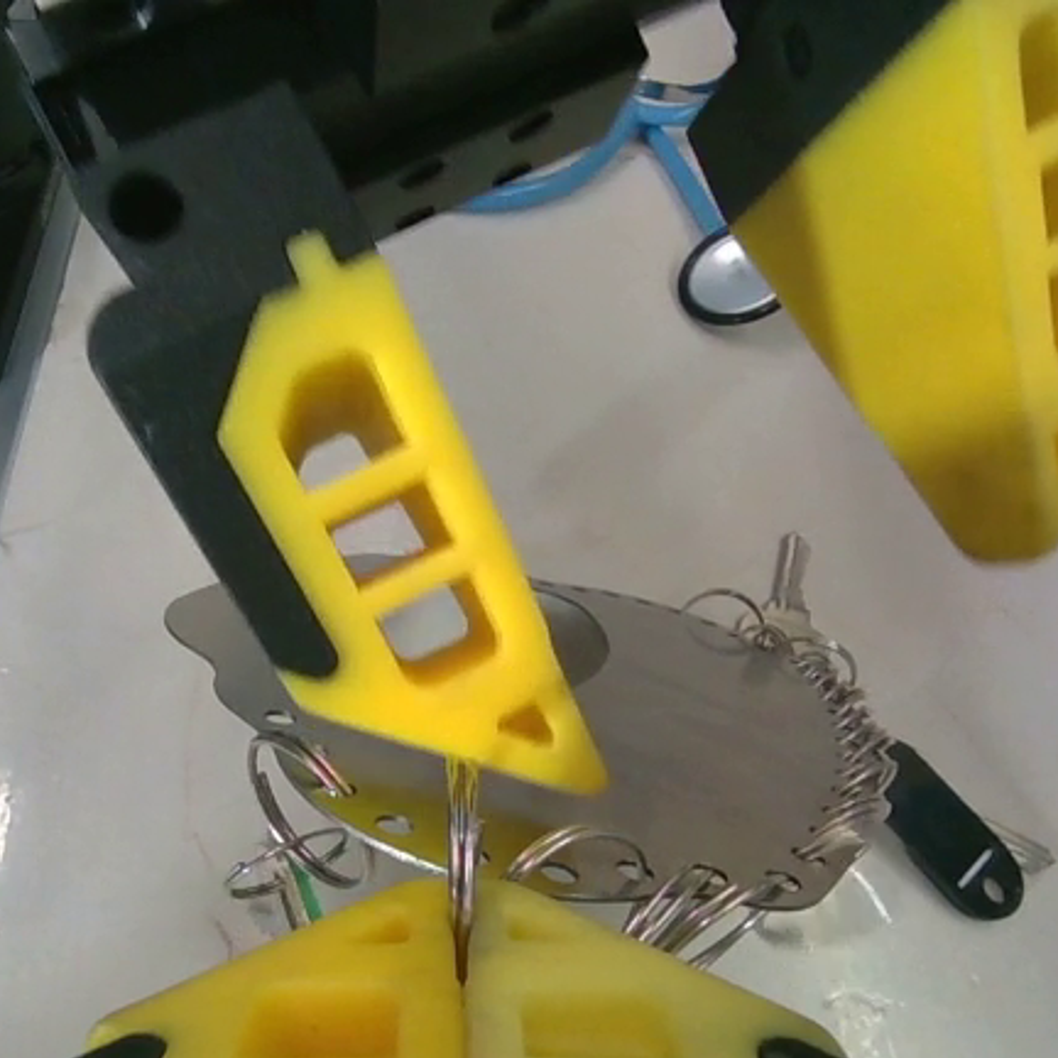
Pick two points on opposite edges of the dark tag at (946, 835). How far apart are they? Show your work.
Actual span ≈ 1.9 cm
Opposite edges: (916, 866), (971, 811)
Span in pixels = √((971 − 916)² + (866 − 811)²) = 78 px
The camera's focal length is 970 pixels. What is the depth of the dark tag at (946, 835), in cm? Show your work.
Distance from the camera = focal length × actual span ÷ span in pixels = 970 × 1.9 ÷ 78 = 23.6 cm
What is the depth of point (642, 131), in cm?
40.0
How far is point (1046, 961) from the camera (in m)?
0.217
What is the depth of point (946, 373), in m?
0.112
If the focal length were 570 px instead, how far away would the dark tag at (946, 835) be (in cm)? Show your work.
Distance from the camera = focal length × actual span ÷ span in pixels = 570 × 1.9 ÷ 78 = 13.9 cm
